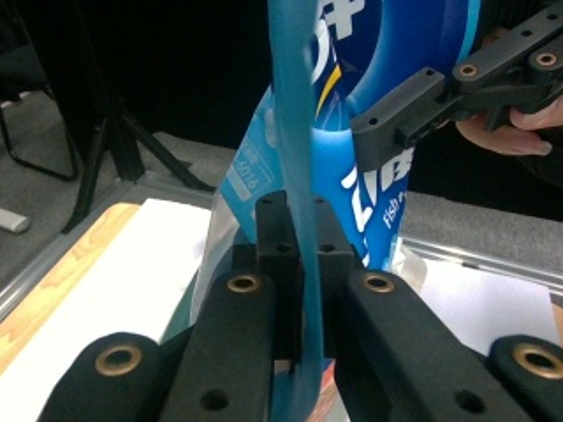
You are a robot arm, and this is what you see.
From the camera, how far is point (x=270, y=236)? Use m. Digits only. -> 0.08
Are the camera and point (x=528, y=262) separated by more than 1.6 meters? -> no
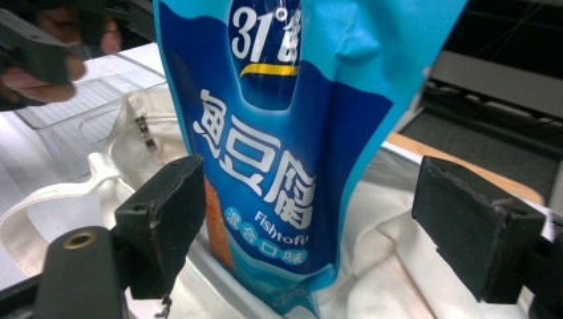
From the camera, how far is point (x=254, y=173)? Use m. Digits only. -> 0.16
Are the camera and point (x=461, y=137) separated by more than 3.6 meters? -> no
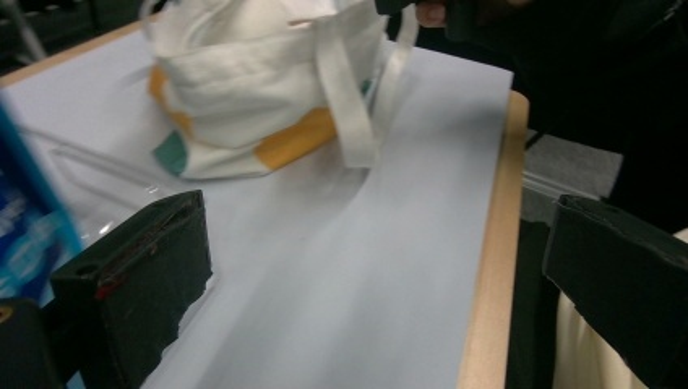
From the camera, how far is point (x=382, y=216)? Use m. Digits only. -> 0.30
Are the camera and point (x=268, y=216) separated by more than 0.54 meters? -> no
